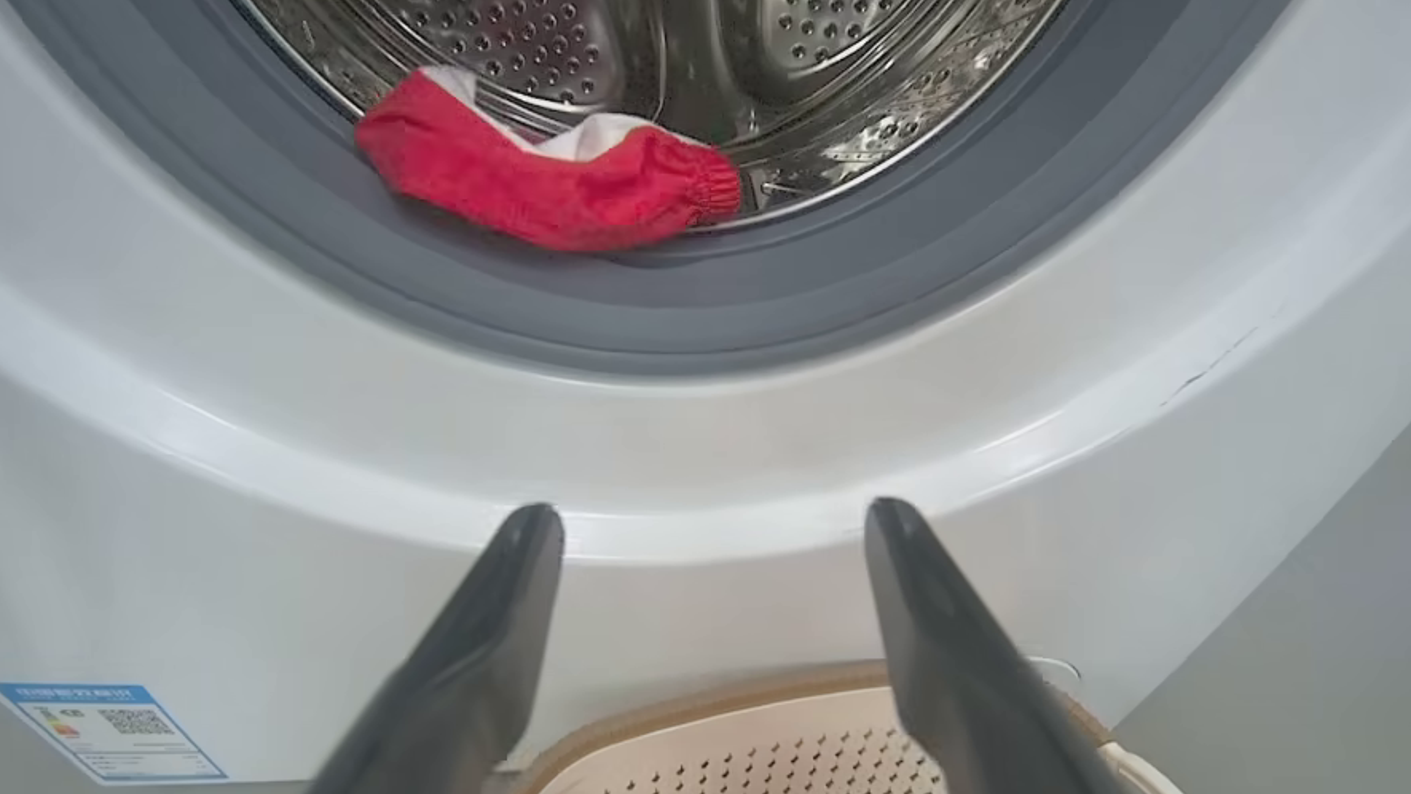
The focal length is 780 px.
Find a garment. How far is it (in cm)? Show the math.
Position in the image: (552, 179)
Edges: (361, 119), (722, 219)
Apparent span = √((722 − 361)² + (219 − 119)²) = 375 px
True span ≈ 12.8 cm
Depth = focal length × true span / apparent span = 780 × 12.8 / 375 = 26.6 cm
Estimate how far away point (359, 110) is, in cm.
25.9
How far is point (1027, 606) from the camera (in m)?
0.369
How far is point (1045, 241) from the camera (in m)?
0.250
